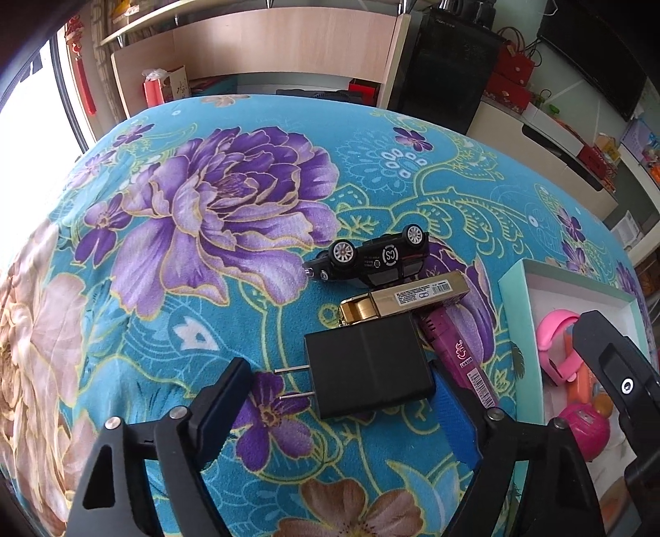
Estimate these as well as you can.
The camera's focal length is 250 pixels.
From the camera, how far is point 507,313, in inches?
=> 5.8 in
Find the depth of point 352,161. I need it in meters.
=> 0.201 m
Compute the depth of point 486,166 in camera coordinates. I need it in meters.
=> 0.230 m
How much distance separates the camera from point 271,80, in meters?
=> 1.085 m
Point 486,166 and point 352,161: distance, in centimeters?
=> 16.6 cm
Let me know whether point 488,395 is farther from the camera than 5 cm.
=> Yes
